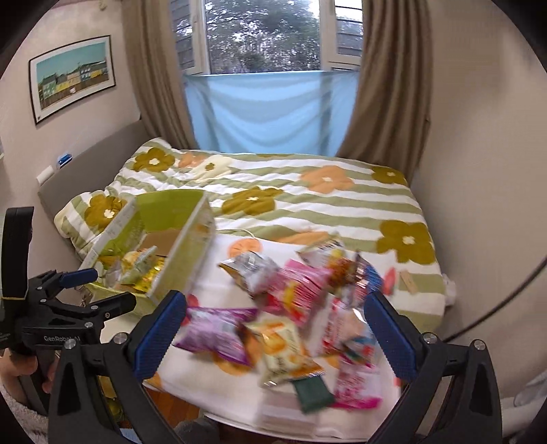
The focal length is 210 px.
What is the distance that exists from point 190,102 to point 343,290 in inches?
65.95

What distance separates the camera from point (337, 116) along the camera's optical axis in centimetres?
122.4

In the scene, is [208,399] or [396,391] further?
[208,399]

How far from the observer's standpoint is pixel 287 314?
32.6 centimetres

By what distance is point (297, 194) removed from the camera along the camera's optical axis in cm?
93.9

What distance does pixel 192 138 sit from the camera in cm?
144.3

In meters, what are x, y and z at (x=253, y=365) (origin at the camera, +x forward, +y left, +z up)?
(0.295, 0.034, -0.217)

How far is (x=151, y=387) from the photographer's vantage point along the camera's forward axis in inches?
9.90

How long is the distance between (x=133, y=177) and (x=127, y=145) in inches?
15.46

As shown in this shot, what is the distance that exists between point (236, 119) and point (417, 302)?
5.068 feet

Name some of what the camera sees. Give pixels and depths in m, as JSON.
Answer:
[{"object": "purple bag", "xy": [218, 331], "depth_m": 0.268}, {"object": "blue cloth", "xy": [266, 109], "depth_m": 1.293}, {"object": "orange-and-white packet", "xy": [283, 352], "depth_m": 0.266}]

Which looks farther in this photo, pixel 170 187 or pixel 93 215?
pixel 170 187

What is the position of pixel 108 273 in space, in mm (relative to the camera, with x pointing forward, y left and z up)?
(382, 396, -95)

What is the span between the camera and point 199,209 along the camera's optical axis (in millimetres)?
411

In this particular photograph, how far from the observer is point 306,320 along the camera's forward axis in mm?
357

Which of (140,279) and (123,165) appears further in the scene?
(123,165)

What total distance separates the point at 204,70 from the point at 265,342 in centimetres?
168.4

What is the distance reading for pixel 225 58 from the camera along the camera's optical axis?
3.512 feet
